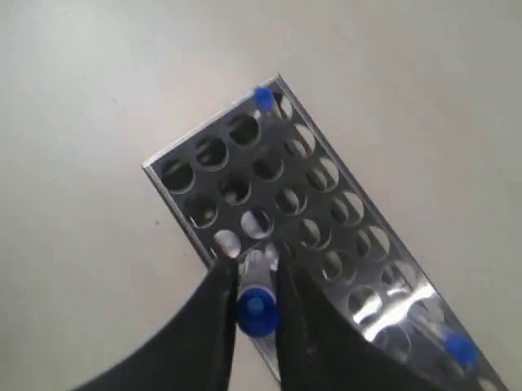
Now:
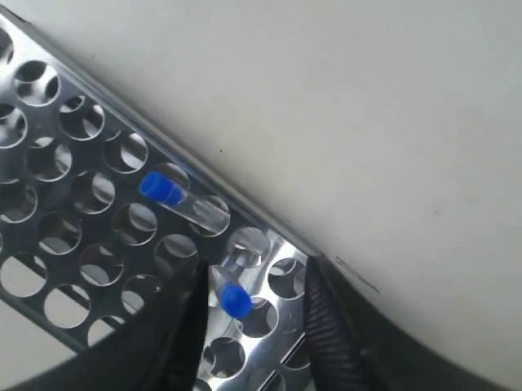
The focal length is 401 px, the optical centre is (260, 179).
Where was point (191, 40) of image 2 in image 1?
[391, 166]
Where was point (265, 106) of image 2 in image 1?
[439, 233]
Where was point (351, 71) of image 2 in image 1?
[517, 226]
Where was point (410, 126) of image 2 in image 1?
out of view
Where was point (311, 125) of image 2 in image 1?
[475, 260]
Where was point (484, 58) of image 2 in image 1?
out of view
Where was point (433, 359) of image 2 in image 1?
on the gripper
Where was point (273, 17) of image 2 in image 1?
[460, 167]
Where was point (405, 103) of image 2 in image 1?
out of view
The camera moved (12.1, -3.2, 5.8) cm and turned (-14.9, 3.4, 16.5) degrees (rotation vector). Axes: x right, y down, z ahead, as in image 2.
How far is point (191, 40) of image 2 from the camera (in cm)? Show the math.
Same point in image 1: (391, 166)
Lens distortion: small
With the camera's turn undone = (391, 166) rotated by (14.9, -3.4, -16.5) degrees = (347, 25)
Shift in x = 347 − 191 = 156 px
Pixels from centre = 347 − 260 = 87 px
Depth = (focal length × move right − pixels from centre × move ahead) ÷ shift = (401 × 12.1 − 87 × 5.8) ÷ 156 = (4852.1 − 504.6) ÷ 156 = 4347.5 ÷ 156 = 27.9 cm
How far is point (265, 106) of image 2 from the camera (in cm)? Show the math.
Same point in image 1: (439, 233)
Lens distortion: small
With the camera's turn undone = (439, 233) rotated by (14.9, -3.4, -16.5) degrees = (407, 80)
Shift in x = 407 − 265 = 142 px
Pixels from centre = 407 − 260 = 147 px
Depth = (focal length × move right − pixels from centre × move ahead) ÷ shift = (401 × 12.1 − 147 × 5.8) ÷ 142 = (4852.1 − 852.6) ÷ 142 = 3999.5 ÷ 142 = 28.2 cm
